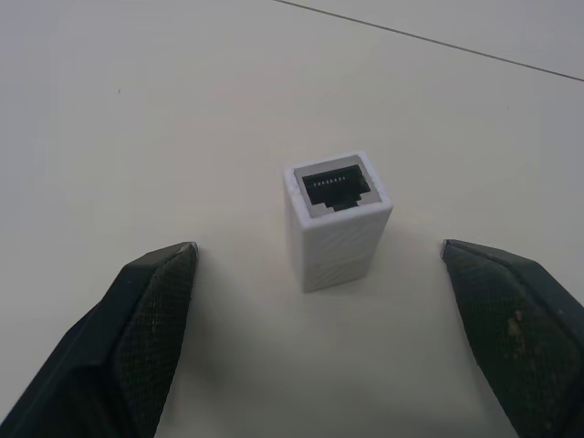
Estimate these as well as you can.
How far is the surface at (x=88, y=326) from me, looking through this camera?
60 mm
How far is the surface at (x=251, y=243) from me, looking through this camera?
111 mm
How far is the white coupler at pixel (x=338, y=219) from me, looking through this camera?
79 mm
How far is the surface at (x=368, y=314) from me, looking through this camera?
100 mm
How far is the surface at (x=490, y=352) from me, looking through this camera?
76 mm
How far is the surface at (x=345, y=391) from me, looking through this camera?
88 mm
